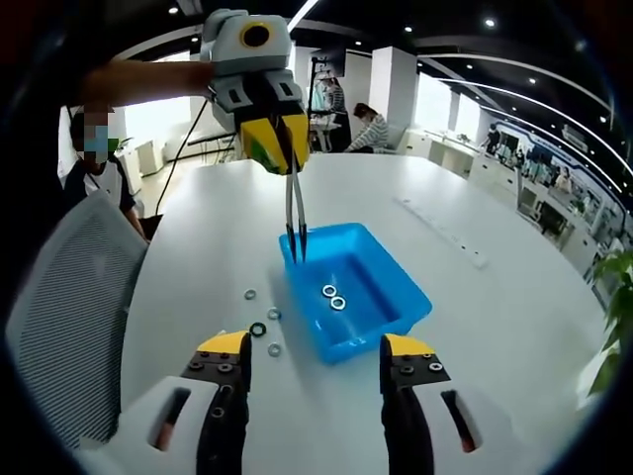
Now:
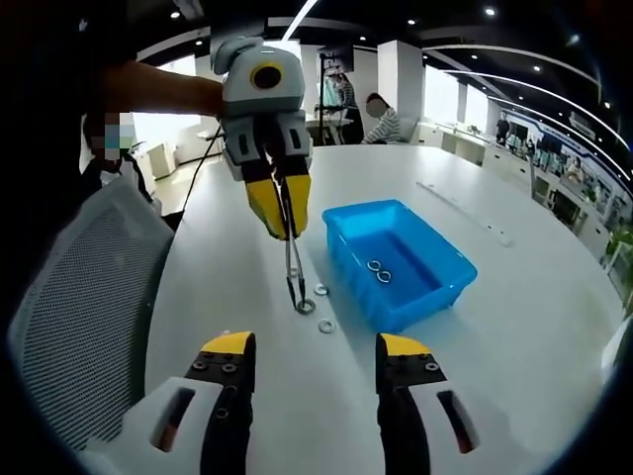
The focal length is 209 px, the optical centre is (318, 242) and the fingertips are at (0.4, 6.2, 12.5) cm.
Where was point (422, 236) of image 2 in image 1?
[382, 263]
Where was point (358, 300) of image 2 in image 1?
[308, 326]
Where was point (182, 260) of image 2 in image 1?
[156, 269]
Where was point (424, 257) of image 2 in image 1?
[383, 284]
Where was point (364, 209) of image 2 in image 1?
[324, 233]
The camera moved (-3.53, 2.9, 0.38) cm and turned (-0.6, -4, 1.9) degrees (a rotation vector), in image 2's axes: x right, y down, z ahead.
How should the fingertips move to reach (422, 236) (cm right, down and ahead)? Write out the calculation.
Match in image 1: (382, 263)
Lens distortion: too large to triangulate
Depth ≈ 24.8 cm
Right of the camera ≈ 13.6 cm
Down from the camera ≈ -0.8 cm
From the fingertips = (right, down, depth) − fingertips = (13.6, -0.8, 24.8) − (0.4, 6.2, 12.5) = (13.2, -7.0, 12.3) cm
Between the fingers? no
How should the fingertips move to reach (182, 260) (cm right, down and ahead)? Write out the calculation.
Match in image 1: (156, 269)
Lens distortion: too large to triangulate
Depth ≈ 26.8 cm
Right of the camera ≈ -20.5 cm
Down from the camera ≈ 2.8 cm
From the fingertips = (right, down, depth) − fingertips = (-20.5, 2.8, 26.8) − (0.4, 6.2, 12.5) = (-20.9, -3.4, 14.3) cm
Between the fingers? no
